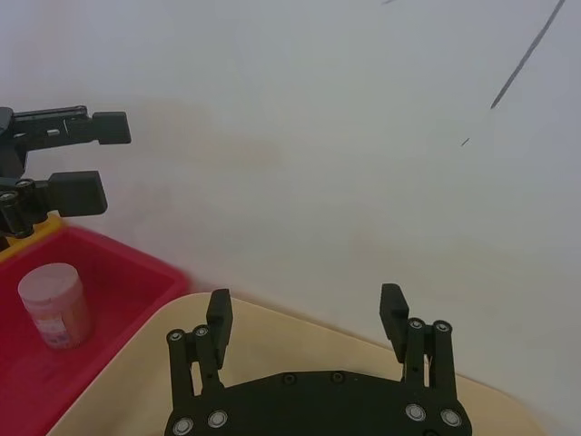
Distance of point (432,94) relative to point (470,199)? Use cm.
My estimate is 7.4 centimeters.

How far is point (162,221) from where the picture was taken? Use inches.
Estimated at 14.5 inches.

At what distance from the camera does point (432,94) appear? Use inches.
About 8.2 inches from the camera.

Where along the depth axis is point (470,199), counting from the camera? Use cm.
I'd say 23.5 centimeters.

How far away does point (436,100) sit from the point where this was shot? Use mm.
Its depth is about 210 millimeters.

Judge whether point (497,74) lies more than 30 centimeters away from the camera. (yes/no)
no

